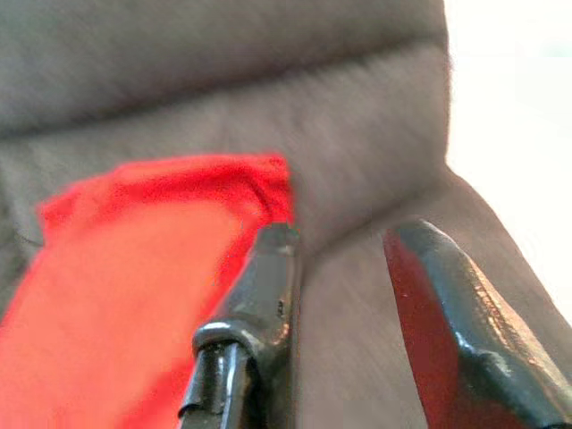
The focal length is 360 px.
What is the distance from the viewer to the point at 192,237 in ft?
1.38

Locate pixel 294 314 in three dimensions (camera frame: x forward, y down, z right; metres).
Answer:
(0.065, 0.019, 0.002)

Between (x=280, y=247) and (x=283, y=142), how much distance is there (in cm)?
35.0

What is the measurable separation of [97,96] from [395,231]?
470 mm

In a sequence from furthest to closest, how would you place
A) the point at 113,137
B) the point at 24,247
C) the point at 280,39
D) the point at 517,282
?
the point at 24,247, the point at 113,137, the point at 280,39, the point at 517,282

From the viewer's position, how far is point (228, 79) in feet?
1.38

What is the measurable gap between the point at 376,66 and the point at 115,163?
0.35 meters

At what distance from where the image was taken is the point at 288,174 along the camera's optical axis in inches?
16.70

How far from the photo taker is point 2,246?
0.57 m

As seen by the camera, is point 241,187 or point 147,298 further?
point 241,187

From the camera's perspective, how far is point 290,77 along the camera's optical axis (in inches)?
16.09

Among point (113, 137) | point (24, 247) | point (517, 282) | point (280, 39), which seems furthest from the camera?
point (24, 247)

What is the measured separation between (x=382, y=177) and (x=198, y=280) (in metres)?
0.24

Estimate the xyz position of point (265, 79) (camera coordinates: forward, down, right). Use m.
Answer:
(0.414, -0.151, -0.023)

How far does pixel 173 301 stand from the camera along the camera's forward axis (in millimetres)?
371

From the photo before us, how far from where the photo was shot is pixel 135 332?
360mm

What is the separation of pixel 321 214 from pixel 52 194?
385mm

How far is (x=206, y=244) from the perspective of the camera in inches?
16.28

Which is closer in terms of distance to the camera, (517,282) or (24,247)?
(517,282)

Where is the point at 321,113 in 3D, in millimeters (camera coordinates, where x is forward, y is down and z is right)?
(406, -109, 40)

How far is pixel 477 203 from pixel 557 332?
188mm

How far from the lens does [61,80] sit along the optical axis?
1.460ft

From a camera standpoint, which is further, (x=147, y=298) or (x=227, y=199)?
(x=227, y=199)
